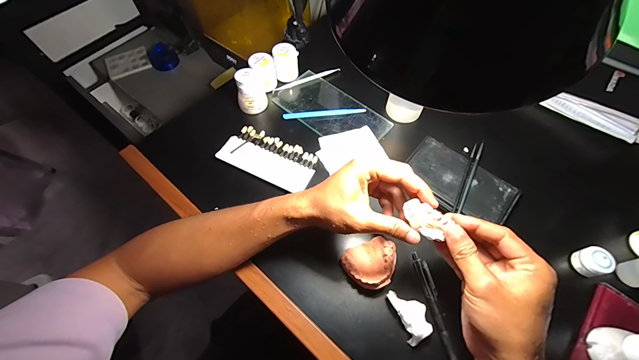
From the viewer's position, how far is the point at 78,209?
4.340ft

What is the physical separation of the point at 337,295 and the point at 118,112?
973 millimetres

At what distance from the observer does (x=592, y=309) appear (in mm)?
334

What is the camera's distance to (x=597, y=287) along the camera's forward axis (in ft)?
1.149

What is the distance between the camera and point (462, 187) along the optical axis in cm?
39.6

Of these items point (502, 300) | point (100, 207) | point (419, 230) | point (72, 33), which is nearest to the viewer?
point (502, 300)

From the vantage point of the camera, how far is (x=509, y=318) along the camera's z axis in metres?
0.226

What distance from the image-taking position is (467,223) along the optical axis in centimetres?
28.0

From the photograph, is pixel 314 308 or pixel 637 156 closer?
pixel 314 308

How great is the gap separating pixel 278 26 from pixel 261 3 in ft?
0.257

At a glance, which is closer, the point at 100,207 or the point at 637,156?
the point at 637,156

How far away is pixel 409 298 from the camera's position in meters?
0.340

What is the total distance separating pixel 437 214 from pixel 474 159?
0.622 ft

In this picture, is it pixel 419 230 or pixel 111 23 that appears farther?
pixel 111 23

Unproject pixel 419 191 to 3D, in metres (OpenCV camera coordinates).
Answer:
(0.100, 0.011, 0.281)

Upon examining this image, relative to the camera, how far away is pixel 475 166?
1.348 ft

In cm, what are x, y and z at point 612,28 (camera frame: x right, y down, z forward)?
(15.8, -8.2, 15.1)

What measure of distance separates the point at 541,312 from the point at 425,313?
0.124 metres

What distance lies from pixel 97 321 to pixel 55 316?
0.032m

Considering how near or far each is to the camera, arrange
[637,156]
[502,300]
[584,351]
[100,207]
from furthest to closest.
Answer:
[100,207] > [637,156] > [584,351] > [502,300]

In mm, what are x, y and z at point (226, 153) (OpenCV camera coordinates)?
(-146, -41, 441)

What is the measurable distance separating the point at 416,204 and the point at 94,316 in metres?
0.323

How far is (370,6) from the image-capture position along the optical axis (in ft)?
0.531
